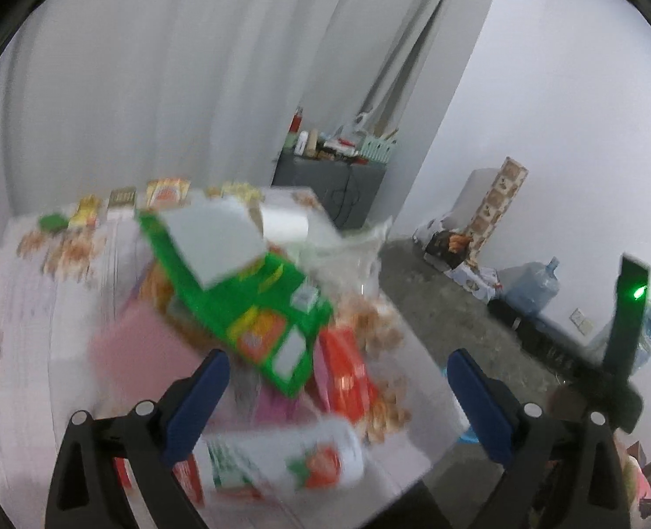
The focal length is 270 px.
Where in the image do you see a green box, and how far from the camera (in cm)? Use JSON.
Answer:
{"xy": [243, 300], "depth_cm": 25.9}

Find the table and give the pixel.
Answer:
(24,335)

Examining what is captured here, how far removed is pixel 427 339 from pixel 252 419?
37.93 inches

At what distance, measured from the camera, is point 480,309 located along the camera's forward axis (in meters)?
1.32

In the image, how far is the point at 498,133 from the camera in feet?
4.36

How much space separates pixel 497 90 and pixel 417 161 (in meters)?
0.75

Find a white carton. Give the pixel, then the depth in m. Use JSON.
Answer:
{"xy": [287, 458], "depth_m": 0.143}

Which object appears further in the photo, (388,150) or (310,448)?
(388,150)

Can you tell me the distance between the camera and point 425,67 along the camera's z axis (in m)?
1.12

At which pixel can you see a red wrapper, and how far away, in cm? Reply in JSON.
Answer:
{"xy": [346, 370], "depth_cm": 23.5}

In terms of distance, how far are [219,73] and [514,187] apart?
1.54 meters

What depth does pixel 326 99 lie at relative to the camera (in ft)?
3.80

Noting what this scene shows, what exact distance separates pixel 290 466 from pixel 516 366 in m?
1.38

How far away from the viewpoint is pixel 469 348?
1.05 m

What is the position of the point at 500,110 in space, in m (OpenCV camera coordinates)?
(1.104, -1.011, 1.251)

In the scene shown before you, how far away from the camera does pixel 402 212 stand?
58.30 inches

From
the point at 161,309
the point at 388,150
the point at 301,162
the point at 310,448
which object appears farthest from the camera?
the point at 388,150

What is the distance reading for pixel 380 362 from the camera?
11.89 inches

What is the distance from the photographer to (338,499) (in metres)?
0.17

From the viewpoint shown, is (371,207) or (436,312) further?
(371,207)

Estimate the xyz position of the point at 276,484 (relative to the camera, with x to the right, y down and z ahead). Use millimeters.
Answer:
(-33, 139, 127)
